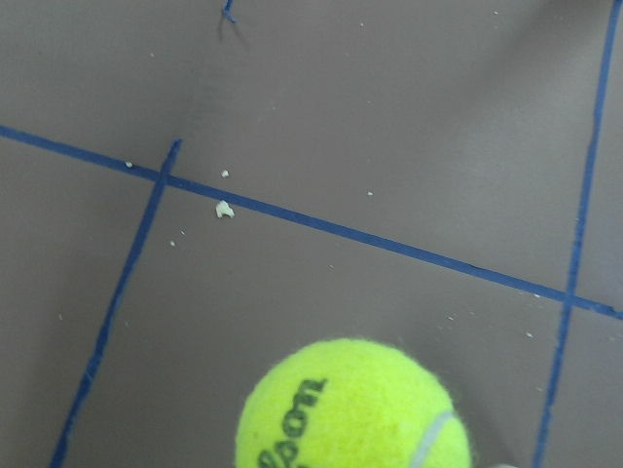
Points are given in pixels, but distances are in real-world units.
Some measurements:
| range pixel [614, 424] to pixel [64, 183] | 0.590 meters |
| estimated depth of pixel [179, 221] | 0.405 meters |
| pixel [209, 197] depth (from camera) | 0.411 meters |
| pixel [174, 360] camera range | 0.400 meters |
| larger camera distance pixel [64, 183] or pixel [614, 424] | Pixel [614, 424] |
